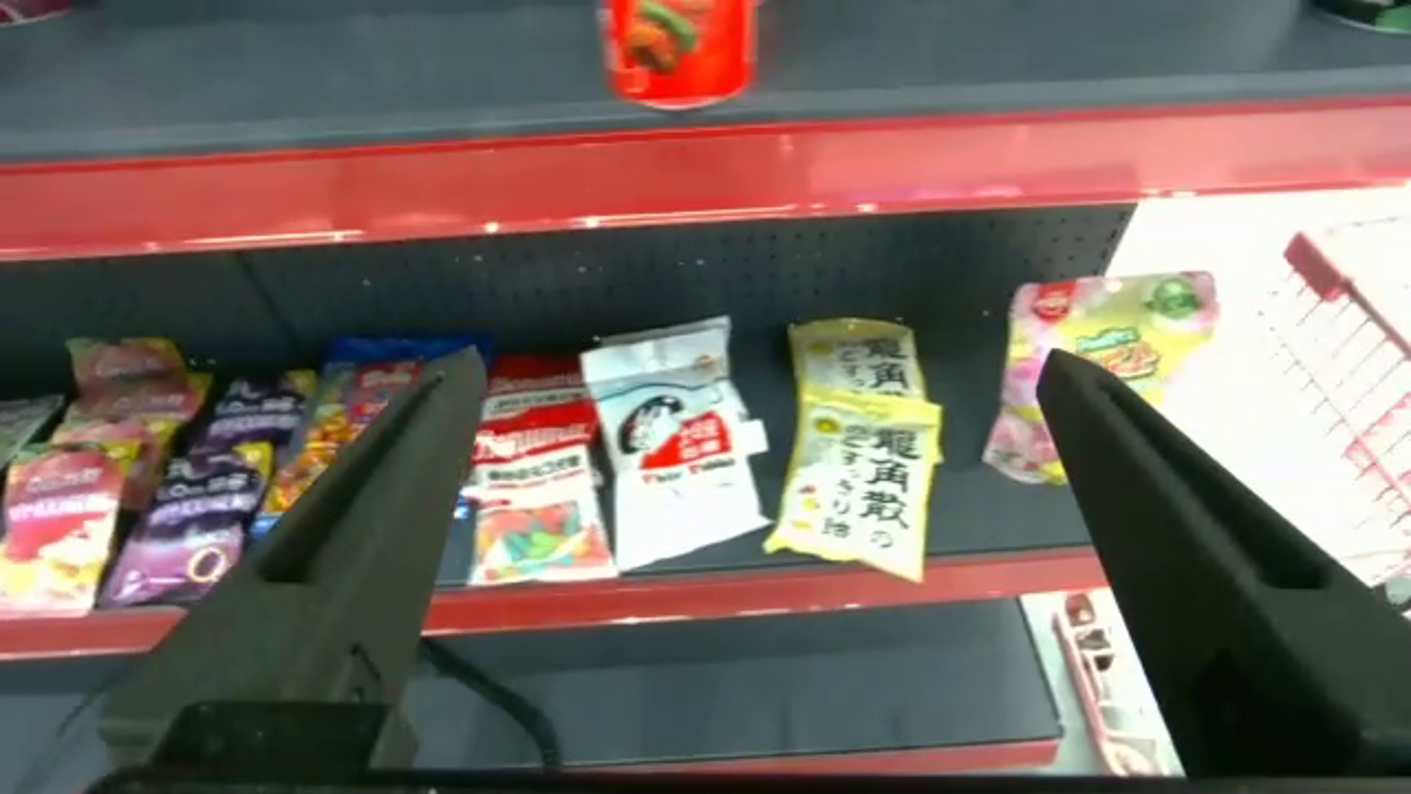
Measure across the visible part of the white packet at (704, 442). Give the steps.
Actual span ≈ 14.2 cm
Edge pixels: (612, 458), (762, 432)
Span in pixels = √((762 − 612)² + (458 − 432)²) = 152 px
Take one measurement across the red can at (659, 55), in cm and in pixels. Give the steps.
Actual span ≈ 6.3 cm
Edge pixels: (607, 55), (752, 55)
Span in pixels = 752 − 607 = 145 px
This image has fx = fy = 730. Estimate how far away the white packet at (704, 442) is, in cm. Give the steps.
Depth = focal length × actual span ÷ span in pixels = 730 × 14.2 ÷ 152 = 68.2 cm
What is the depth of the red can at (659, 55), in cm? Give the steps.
Depth = focal length × actual span ÷ span in pixels = 730 × 6.3 ÷ 145 = 31.7 cm
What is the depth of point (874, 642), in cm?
97.1
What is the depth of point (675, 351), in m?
0.72
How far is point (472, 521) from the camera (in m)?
0.66
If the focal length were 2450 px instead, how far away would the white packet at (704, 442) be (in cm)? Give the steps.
Depth = focal length × actual span ÷ span in pixels = 2450 × 14.2 ÷ 152 = 228.9 cm
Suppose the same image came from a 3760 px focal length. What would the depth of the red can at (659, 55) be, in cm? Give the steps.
Depth = focal length × actual span ÷ span in pixels = 3760 × 6.3 ÷ 145 = 163.4 cm
